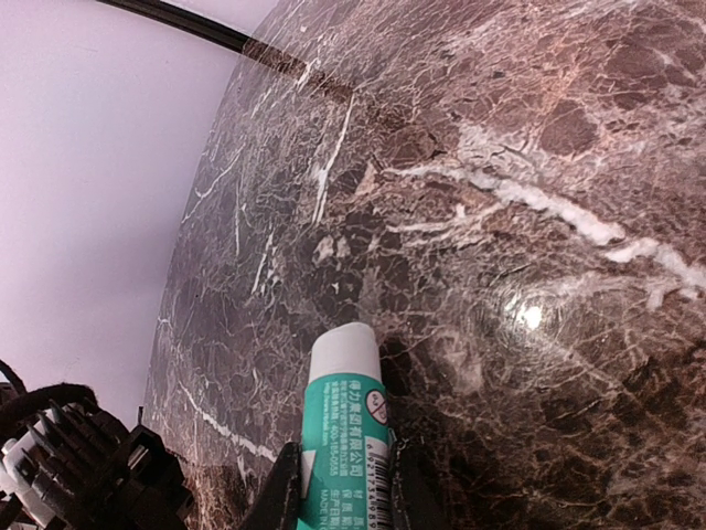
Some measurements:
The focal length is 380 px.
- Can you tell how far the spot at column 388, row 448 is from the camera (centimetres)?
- Looks like 8.5 centimetres.
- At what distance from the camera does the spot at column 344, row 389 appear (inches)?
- 3.7 inches from the camera.
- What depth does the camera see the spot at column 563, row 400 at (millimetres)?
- I'd estimate 68 millimetres.
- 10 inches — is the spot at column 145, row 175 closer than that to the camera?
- nope
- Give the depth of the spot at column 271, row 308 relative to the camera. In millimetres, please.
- 197 millimetres.
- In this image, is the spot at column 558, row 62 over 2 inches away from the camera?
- yep
